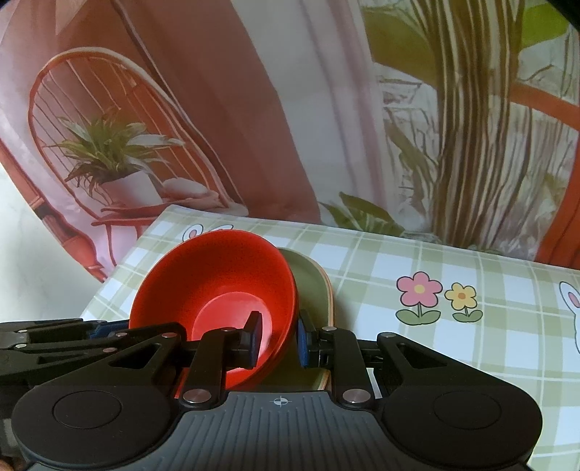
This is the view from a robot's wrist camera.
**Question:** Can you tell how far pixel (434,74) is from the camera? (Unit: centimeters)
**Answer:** Somewhere near 14.9cm.

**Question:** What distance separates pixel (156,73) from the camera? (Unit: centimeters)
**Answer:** It's about 22.7cm away.

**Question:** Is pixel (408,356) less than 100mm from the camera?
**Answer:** yes

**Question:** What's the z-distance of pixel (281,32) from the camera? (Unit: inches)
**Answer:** About 6.6in.

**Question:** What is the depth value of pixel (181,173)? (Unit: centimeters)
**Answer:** Around 37.6cm.

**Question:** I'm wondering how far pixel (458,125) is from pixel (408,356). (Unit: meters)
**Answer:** 0.205m

